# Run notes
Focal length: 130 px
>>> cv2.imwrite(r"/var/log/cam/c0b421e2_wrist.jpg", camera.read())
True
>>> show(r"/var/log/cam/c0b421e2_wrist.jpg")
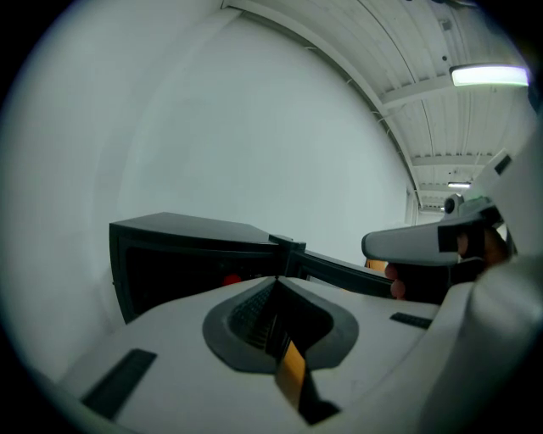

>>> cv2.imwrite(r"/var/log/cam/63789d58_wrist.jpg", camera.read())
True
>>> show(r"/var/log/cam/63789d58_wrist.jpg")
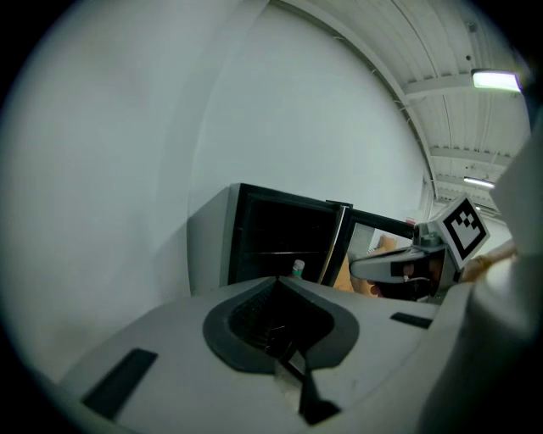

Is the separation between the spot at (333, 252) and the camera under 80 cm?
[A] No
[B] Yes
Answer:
B
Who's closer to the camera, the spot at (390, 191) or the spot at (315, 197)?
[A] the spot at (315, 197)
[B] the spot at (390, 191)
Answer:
A
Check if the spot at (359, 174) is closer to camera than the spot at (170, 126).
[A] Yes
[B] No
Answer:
B
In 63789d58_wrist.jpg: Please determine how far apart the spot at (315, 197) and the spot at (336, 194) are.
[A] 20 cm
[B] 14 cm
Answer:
A
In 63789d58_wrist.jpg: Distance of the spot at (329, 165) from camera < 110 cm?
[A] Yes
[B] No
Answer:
A
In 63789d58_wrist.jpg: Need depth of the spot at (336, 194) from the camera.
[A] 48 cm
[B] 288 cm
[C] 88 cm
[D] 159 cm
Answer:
C
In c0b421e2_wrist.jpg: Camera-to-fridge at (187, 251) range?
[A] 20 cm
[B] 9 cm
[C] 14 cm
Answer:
A
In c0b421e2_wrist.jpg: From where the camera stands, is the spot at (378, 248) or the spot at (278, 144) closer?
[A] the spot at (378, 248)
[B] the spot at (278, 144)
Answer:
A
